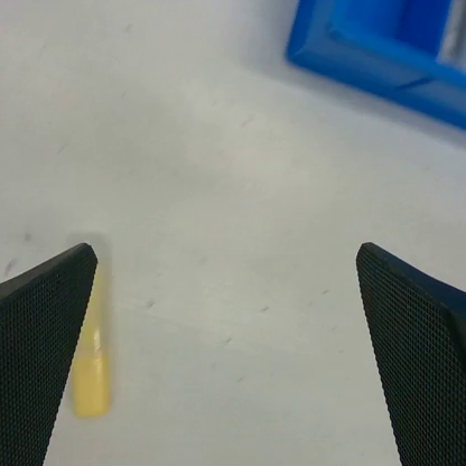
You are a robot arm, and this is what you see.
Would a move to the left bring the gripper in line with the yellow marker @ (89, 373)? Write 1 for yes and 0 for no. 1
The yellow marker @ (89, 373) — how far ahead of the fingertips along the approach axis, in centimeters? 2.6 cm
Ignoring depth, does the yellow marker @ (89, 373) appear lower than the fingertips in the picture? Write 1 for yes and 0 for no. 1
